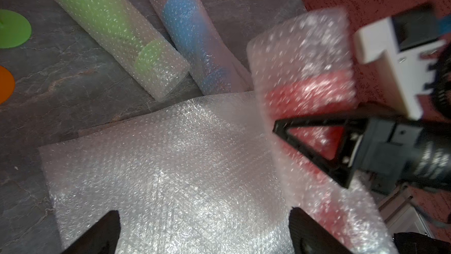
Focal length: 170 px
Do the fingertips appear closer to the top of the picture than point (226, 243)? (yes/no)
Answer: Yes.
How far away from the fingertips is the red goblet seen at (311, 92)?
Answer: It measures 6.2 in.
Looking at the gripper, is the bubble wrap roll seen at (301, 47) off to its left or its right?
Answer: Right.
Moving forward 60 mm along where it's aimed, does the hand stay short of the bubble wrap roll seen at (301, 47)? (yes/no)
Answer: Yes
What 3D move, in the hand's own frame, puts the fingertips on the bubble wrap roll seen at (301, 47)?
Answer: You'd move 3.9 in right, 2.8 in up and 5.0 in forward.
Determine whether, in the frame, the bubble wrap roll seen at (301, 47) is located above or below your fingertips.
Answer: The bubble wrap roll seen at (301, 47) appears above the fingertips in the frame.
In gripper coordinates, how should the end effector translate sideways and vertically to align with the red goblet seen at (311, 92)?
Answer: The alignment correction needed for the red goblet seen at (311, 92) in the tool frame is 4.3 in right and 1.2 in up.
